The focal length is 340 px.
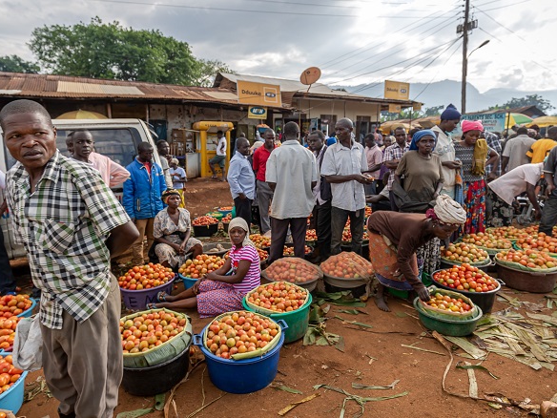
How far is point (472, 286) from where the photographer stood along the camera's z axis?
4.30 meters

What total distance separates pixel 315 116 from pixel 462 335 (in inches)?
700

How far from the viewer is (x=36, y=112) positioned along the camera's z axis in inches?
65.5

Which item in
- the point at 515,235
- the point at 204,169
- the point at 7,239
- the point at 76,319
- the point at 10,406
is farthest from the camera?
the point at 204,169

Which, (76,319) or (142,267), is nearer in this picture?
(76,319)

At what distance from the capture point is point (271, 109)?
1714 cm

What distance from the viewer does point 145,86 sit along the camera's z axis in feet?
52.3

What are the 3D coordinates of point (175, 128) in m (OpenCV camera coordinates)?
(-4.62, -3.61, 15.09)

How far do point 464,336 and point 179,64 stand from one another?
30.9 metres

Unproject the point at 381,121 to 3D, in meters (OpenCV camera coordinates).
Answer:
(7.39, -6.36, 25.51)

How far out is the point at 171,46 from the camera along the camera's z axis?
1151 inches

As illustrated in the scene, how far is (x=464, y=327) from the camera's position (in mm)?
3812

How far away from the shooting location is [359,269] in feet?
15.8

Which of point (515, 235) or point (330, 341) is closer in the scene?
point (330, 341)

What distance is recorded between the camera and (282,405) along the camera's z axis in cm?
288

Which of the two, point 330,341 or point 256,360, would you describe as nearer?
point 256,360

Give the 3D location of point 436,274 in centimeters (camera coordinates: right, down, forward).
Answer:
(209, 87, 473)

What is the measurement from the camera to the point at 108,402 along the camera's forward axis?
1.97m

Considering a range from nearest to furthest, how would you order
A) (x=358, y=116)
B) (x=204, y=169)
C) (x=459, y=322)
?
(x=459, y=322) → (x=204, y=169) → (x=358, y=116)

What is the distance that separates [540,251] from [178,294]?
5.51 meters

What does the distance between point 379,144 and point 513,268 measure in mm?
9559

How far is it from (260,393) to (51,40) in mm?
34422

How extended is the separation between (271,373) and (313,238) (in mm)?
3980
